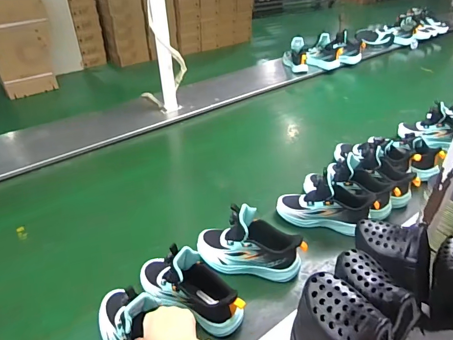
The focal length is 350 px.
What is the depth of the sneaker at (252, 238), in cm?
71.5
